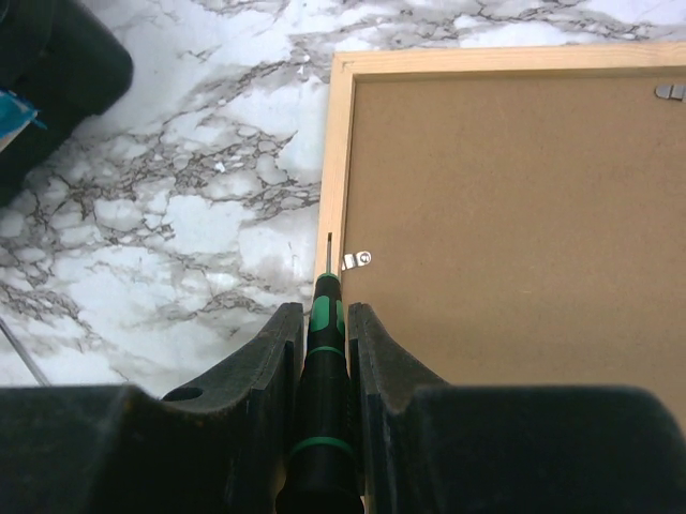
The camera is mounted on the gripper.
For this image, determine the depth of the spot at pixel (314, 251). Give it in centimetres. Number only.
27.1
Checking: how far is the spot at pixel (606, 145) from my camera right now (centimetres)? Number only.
23.7
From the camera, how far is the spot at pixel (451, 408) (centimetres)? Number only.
3.3
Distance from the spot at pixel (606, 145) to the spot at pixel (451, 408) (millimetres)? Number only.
259
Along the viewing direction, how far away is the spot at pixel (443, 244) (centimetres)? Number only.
24.7
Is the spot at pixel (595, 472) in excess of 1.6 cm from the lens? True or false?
true
